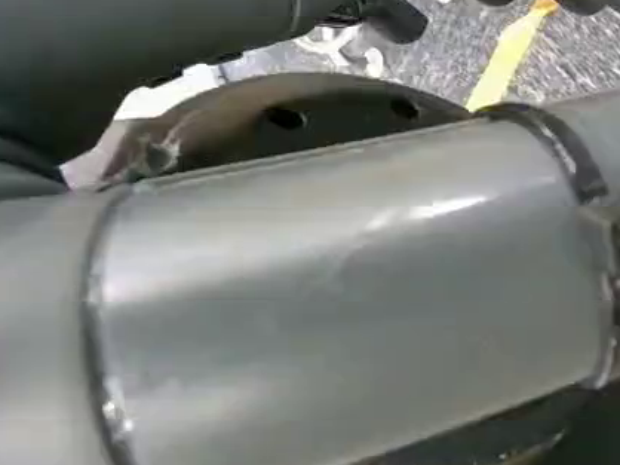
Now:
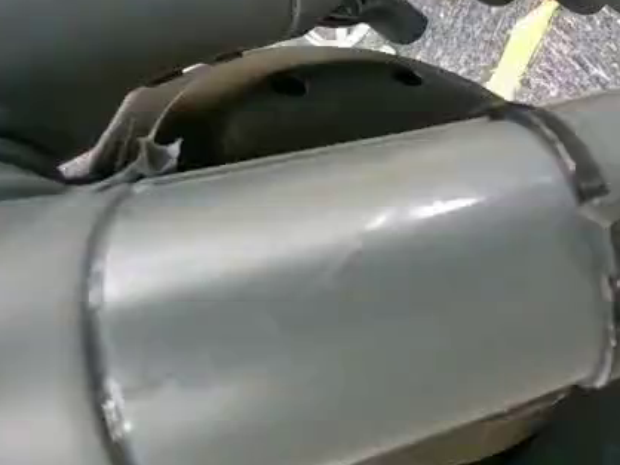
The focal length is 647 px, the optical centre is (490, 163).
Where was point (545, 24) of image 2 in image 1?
[532, 32]
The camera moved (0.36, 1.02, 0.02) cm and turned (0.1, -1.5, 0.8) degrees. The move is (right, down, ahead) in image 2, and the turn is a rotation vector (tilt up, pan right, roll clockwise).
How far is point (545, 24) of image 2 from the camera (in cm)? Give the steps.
Same point in image 1: (532, 32)
Lens distortion: small
With the camera's turn undone = (532, 32) rotated by (-0.1, 1.5, -0.8) degrees = (547, 32)
Shift in y = 32 - 24 = 8 px, too small to triangulate
Depth ≈ 82.3 cm
